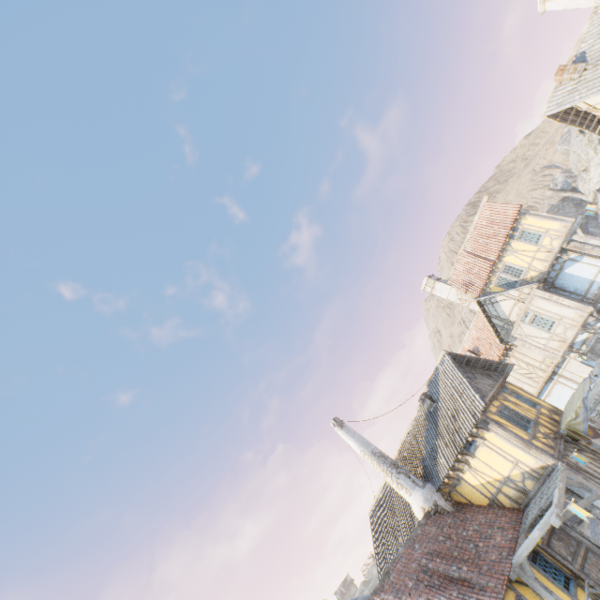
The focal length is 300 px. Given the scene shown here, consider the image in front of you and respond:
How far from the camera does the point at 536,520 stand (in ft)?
39.9

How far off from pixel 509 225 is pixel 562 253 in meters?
3.65

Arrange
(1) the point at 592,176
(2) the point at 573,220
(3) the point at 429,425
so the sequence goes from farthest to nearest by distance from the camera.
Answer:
(1) the point at 592,176 > (2) the point at 573,220 > (3) the point at 429,425

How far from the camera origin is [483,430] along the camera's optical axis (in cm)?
1331

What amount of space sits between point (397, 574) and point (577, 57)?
24.3m

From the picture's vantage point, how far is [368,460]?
54.3 ft

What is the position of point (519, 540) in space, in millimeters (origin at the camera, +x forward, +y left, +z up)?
(11367, -8330, -9112)

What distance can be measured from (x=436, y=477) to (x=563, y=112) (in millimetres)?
19506

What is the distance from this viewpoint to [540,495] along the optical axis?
1159 cm

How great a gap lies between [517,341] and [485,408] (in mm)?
9920

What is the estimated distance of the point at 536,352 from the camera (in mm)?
20500

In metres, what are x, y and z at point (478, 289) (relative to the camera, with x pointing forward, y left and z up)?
(22.55, -13.42, 0.81)

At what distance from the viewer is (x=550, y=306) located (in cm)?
1956

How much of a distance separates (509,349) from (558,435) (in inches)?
402

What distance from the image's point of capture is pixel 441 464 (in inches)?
578

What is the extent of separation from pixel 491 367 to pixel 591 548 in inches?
333

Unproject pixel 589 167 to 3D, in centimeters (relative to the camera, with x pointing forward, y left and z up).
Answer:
(4503, -4341, 1991)

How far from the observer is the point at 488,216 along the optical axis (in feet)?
75.6

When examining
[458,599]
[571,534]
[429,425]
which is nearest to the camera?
[458,599]

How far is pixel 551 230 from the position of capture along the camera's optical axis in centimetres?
1958

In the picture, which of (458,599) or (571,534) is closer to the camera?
(458,599)

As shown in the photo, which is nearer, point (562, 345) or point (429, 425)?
point (429, 425)
